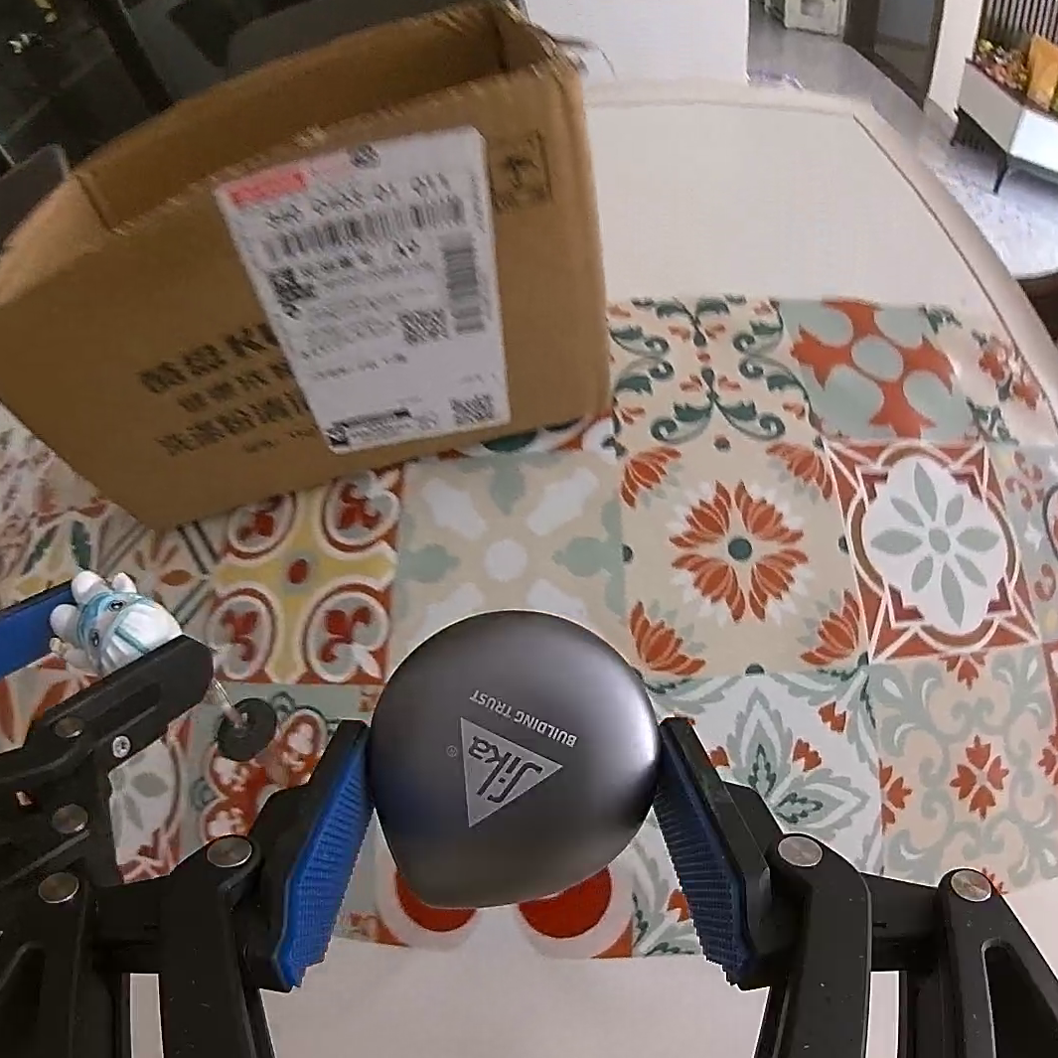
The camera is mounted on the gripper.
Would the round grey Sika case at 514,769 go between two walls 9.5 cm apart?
Yes
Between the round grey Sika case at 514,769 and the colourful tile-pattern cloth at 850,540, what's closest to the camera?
Pretty sure it's the round grey Sika case.
